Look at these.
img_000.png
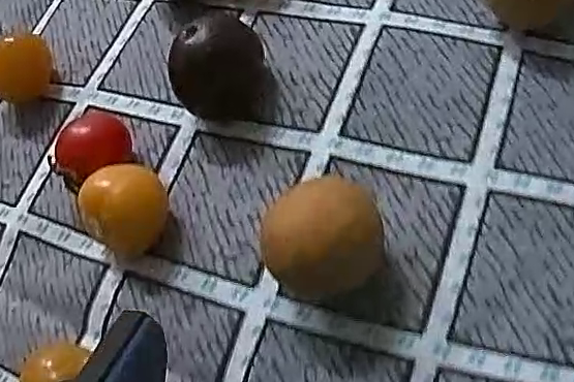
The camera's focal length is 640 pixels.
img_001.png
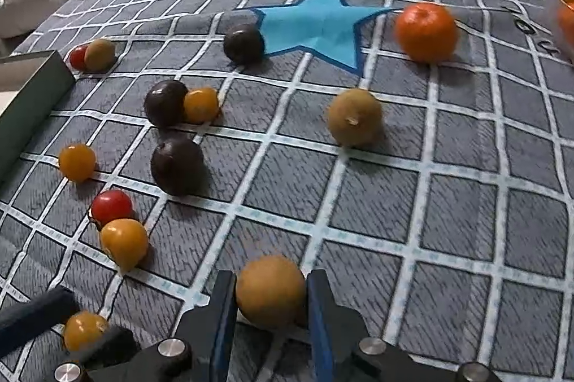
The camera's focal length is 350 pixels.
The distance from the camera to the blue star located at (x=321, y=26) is 21.4 cm.
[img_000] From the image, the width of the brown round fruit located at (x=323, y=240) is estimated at 2.6 cm.
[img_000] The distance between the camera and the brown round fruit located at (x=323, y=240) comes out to 12.4 cm.
